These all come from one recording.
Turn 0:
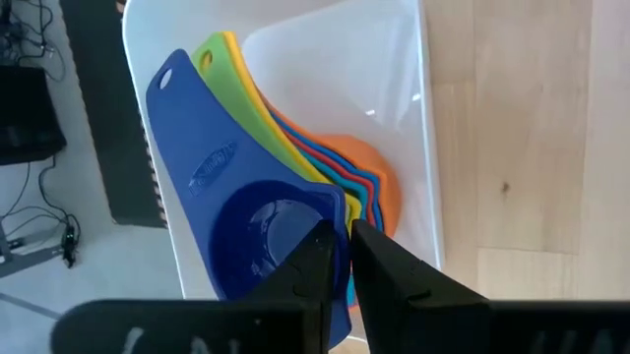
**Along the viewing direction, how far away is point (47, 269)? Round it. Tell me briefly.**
2.2m or so.

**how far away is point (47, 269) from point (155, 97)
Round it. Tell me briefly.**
My estimate is 2.8m.

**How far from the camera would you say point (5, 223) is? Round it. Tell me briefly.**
Around 2.2m.

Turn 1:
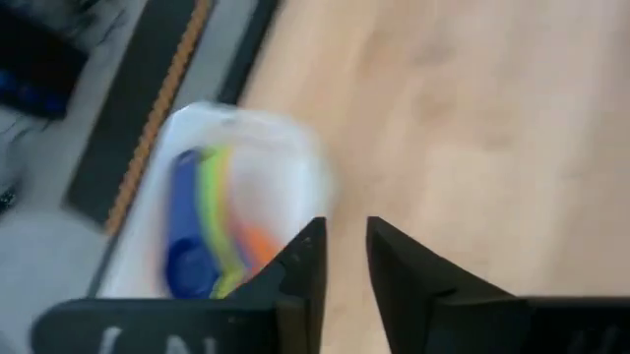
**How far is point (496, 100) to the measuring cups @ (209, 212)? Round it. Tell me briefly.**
Roughly 0.2m.

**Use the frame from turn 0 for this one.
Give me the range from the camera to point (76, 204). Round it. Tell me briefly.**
1.9m from the camera.

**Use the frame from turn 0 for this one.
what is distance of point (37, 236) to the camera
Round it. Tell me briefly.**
2.1m.

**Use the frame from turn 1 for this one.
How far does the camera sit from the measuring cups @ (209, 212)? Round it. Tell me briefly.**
Around 0.2m.

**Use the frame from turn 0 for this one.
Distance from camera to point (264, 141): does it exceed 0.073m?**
Yes.

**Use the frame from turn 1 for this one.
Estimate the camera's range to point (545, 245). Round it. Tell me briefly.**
Depth: 0.2m.

